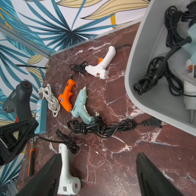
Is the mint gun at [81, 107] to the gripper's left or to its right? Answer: Left.
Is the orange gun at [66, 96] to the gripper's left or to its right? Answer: Left.
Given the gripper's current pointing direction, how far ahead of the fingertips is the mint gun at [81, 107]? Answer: 27.4 centimetres.
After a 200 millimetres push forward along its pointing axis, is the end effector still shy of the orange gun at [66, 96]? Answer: Yes.
